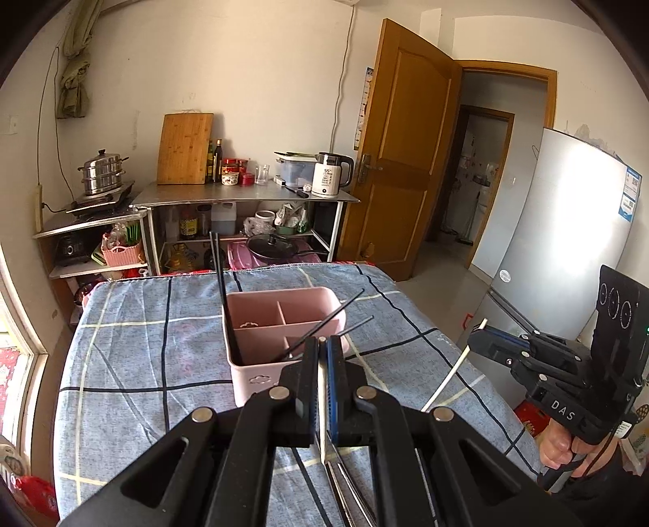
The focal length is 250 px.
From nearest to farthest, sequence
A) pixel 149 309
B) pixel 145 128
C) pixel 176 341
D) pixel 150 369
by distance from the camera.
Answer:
pixel 150 369 < pixel 176 341 < pixel 149 309 < pixel 145 128

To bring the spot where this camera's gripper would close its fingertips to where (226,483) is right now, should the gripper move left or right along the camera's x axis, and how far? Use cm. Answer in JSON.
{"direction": "left", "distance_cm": 2.2}

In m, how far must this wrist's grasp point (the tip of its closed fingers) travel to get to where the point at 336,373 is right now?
0.042

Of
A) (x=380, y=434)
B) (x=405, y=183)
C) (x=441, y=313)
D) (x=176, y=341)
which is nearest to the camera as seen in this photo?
(x=380, y=434)

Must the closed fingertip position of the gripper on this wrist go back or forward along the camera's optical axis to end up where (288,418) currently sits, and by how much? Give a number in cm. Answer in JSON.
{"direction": "back", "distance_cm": 5.9}

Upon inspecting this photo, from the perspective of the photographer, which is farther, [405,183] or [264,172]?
[405,183]

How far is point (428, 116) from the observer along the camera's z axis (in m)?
1.312

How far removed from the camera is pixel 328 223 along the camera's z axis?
156.6 centimetres

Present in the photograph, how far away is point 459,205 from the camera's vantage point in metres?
3.236

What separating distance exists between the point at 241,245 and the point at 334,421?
1.509 meters

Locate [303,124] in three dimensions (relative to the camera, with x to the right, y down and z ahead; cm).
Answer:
(-11.4, -100.1, 139.7)

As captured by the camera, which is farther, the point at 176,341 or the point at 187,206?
the point at 187,206

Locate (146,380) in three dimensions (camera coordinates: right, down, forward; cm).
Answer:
(-26.8, 15.6, 29.1)

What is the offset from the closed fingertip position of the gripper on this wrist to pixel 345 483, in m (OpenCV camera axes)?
(0.031, 0.219, 0.102)

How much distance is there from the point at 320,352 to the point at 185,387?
0.303 metres

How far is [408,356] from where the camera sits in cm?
44.0

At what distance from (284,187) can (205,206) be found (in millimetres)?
490

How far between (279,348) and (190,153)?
136.5 centimetres

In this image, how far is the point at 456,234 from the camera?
3.430m

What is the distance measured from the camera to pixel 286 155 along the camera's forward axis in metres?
1.298

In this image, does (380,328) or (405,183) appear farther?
(405,183)

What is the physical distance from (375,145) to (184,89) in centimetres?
120.9

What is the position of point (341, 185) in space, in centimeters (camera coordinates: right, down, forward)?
(11.4, -51.1, 129.7)

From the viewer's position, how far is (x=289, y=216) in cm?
157.4

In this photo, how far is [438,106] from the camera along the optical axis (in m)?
1.285

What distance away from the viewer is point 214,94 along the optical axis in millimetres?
1069

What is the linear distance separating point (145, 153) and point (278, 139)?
844 millimetres
